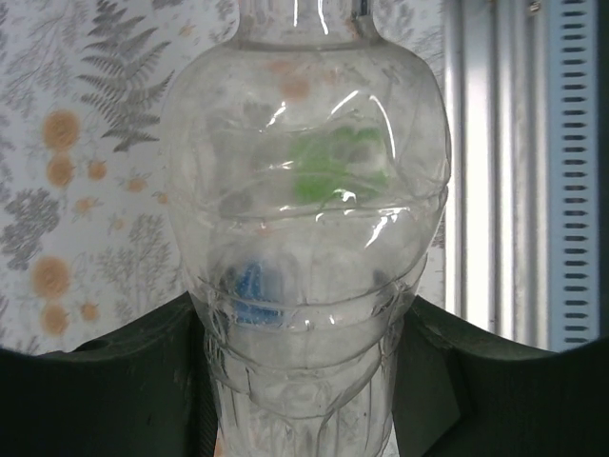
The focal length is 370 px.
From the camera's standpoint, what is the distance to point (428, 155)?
1.083ft

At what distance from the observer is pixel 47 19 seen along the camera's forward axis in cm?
37.4

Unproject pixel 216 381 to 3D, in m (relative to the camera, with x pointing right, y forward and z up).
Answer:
(-0.026, 0.113, -0.046)

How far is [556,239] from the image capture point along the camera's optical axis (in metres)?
0.32

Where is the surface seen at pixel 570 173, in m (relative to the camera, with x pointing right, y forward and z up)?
(0.237, 0.324, 0.049)

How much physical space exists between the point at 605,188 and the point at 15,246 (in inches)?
21.94

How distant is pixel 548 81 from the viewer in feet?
1.07

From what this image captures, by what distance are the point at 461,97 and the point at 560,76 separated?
0.09 m

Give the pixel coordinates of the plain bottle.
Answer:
(304, 218)

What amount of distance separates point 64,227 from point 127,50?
0.607 ft

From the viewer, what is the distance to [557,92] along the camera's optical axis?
0.33 m

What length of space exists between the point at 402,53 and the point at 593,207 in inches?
8.48

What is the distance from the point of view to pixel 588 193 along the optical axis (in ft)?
1.06

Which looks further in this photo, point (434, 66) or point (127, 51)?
point (127, 51)

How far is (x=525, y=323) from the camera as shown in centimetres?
32.5

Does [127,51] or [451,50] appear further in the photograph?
[127,51]

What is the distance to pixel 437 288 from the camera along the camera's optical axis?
13.09 inches

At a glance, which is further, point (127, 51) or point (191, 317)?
point (127, 51)
